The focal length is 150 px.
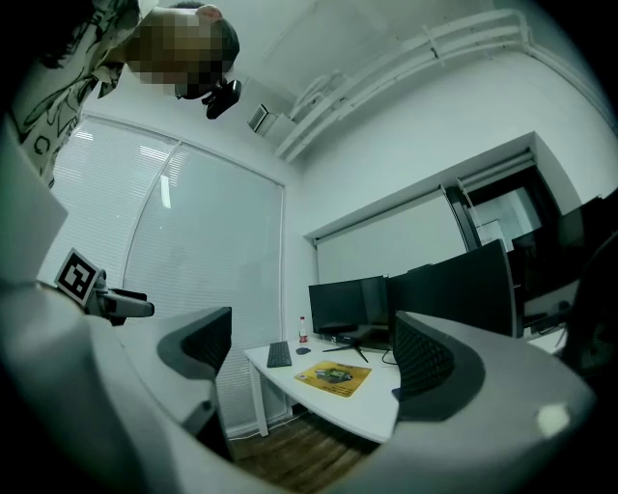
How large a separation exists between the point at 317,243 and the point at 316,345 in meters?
1.010

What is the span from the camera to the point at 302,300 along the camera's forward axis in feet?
4.357

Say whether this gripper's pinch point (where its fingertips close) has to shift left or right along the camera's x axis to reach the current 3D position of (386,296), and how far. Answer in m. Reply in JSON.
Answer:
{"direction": "right", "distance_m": 0.361}

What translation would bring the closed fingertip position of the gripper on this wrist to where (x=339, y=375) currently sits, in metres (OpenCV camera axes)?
(0.146, 0.550, 0.414)

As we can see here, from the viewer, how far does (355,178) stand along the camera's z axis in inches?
47.60

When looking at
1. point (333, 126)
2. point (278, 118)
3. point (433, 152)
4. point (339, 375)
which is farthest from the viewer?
point (333, 126)

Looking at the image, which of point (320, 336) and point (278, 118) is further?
point (278, 118)

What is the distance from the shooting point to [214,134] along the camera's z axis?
1154mm

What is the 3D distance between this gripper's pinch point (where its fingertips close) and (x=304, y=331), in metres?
1.067

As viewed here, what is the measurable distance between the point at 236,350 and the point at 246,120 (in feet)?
8.162

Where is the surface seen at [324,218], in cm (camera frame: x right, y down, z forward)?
(15.6, -23.6, 139.2)

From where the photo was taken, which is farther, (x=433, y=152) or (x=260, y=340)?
(x=260, y=340)

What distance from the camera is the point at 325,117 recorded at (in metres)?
1.286

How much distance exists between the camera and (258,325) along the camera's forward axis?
1019 mm

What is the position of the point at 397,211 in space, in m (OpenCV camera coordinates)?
(0.688, -0.242, 1.024)

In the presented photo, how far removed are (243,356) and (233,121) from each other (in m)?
2.405

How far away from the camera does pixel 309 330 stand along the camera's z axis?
126.5 centimetres

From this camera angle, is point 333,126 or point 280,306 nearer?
point 280,306

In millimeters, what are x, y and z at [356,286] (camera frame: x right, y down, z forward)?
(277, 250, 802)

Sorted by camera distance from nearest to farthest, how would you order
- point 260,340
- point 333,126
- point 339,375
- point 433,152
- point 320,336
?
point 339,375, point 433,152, point 260,340, point 320,336, point 333,126

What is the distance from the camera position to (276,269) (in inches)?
50.68

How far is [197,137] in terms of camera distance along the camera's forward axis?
3.351 ft

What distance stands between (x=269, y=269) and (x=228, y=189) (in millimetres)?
804

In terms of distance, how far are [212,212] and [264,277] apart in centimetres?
67.3

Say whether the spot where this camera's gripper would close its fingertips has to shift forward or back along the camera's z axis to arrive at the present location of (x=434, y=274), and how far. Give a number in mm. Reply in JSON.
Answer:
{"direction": "forward", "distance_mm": 203}

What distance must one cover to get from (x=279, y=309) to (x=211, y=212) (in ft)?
3.196

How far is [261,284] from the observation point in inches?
45.19
